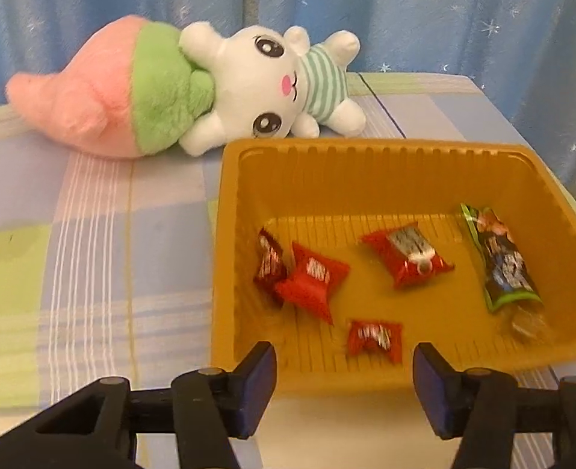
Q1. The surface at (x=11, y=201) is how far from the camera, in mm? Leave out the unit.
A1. 396

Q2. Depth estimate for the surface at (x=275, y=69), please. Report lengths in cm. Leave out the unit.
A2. 39.9

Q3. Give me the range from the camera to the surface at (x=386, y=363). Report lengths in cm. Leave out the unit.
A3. 28.8

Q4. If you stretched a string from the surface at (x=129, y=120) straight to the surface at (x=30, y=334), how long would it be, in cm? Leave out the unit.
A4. 19.5

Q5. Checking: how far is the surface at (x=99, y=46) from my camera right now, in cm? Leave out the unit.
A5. 36.7

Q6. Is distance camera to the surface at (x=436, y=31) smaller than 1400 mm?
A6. yes

